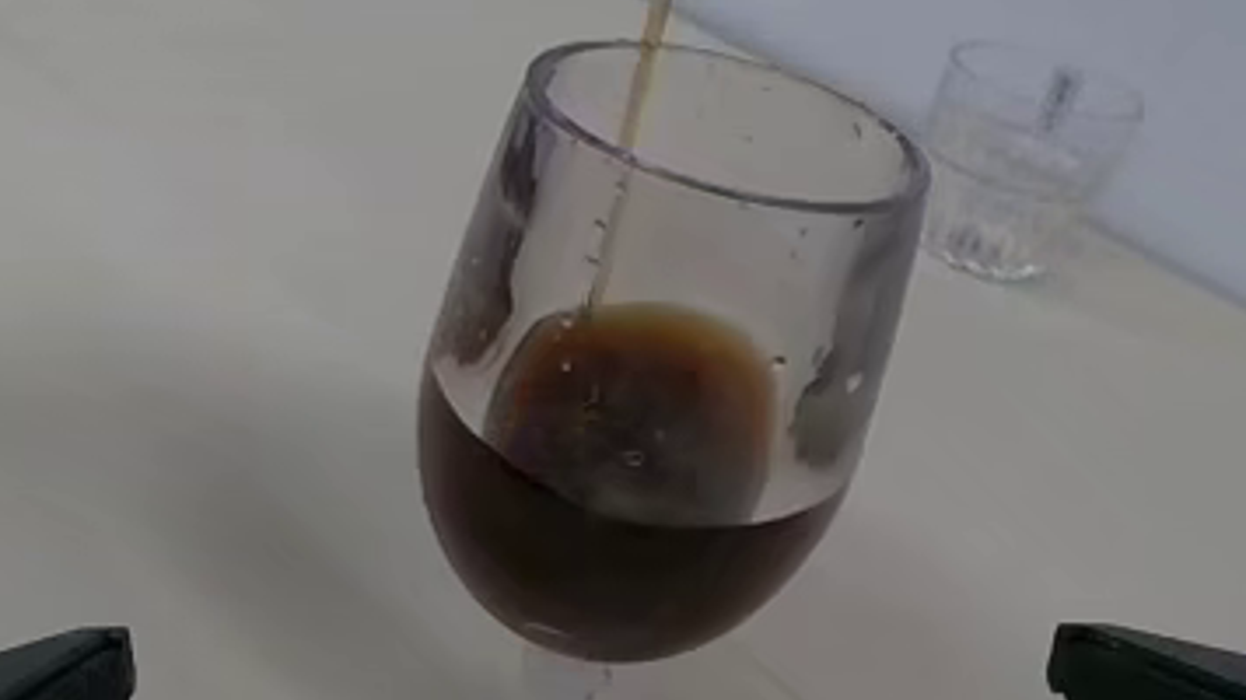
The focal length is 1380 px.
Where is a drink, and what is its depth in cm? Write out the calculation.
Pixel: (593, 505)
Edges: (453, 559), (775, 412)
Size in the image = √((775 - 453)² + (559 - 412)²) = 354 px
Real size ≈ 5.3 cm
Depth = focal length · real size / size in the image = 1380 · 5.3 / 354 = 20.7 cm
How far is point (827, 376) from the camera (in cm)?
18.6
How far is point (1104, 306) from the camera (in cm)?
57.0
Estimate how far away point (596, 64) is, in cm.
19.3
